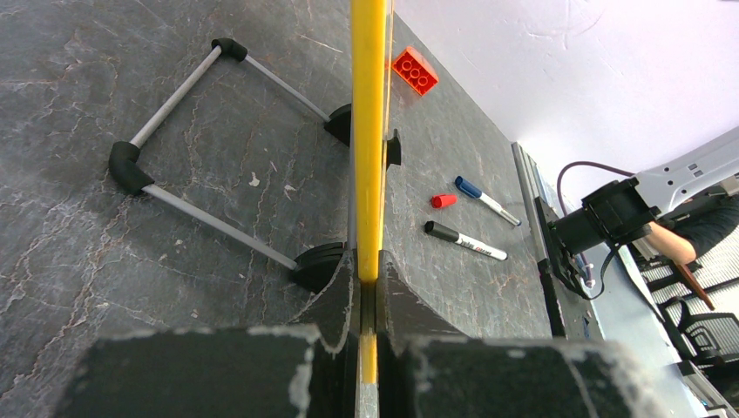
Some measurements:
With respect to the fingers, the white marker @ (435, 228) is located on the right.
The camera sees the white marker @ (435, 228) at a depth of 33.9 cm.
